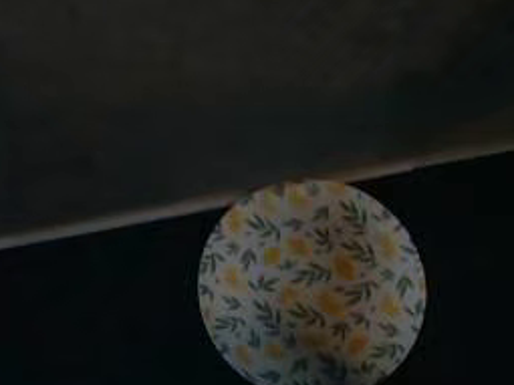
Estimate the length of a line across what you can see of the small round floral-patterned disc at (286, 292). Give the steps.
Real span ≈ 19.1 cm
Opposite edges: (198, 292), (426, 292)
Span in the image = 426 − 198 = 228 px
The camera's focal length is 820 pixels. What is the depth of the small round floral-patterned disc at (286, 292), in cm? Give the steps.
Depth = focal length × real span ÷ span in the image = 820 × 19.1 ÷ 228 = 68.7 cm
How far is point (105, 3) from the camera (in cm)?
33.3
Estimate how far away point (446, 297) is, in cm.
68.6
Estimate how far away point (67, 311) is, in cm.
68.7
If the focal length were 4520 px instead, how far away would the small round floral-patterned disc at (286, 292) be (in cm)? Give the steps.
Depth = focal length × real span ÷ span in the image = 4520 × 19.1 ÷ 228 = 378.6 cm
